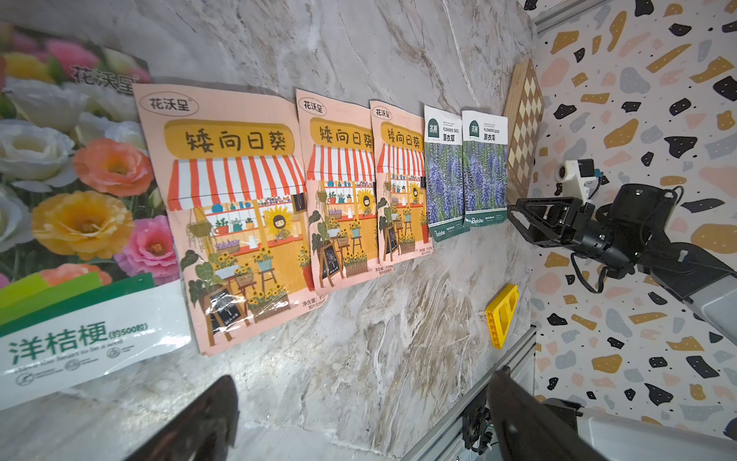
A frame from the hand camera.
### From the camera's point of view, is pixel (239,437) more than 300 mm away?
Nope.

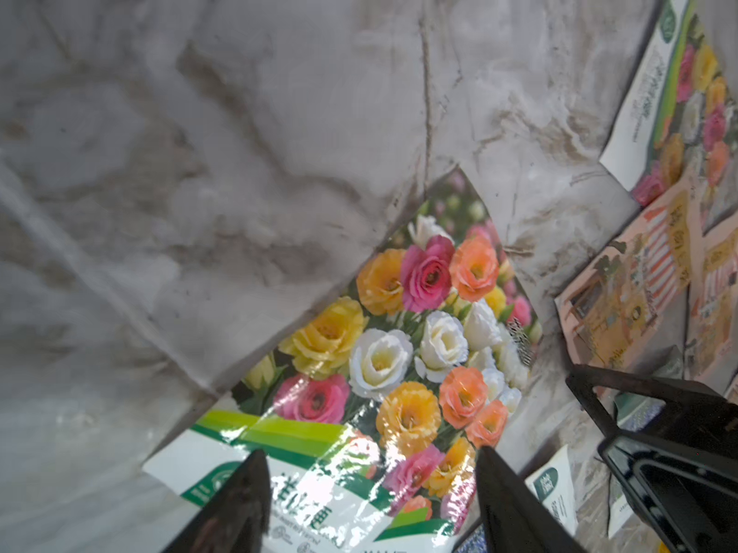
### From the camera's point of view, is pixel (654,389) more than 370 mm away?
Nope.

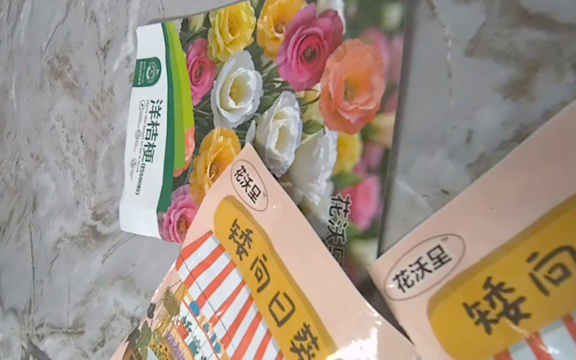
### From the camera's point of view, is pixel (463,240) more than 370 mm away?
Nope.

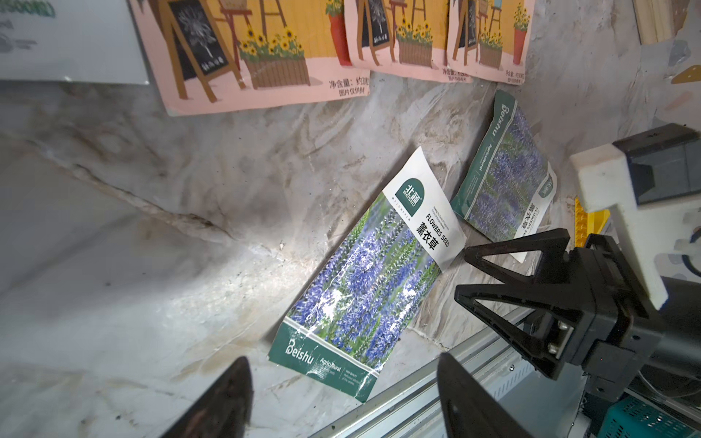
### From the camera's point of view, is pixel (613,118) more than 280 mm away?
Yep.

